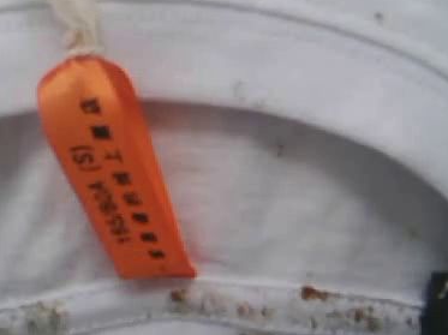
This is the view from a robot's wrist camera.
Does the width of the orange tag exceed 2.9 centimetres? Write 1 for yes and 0 for no.
Answer:
0
At what distance from the camera does the orange tag appear?
Answer:
9.3 centimetres
dist the white T-shirt at pixel (350, 64) to the orange tag at pixel (93, 123)?
Answer:
4.6 centimetres
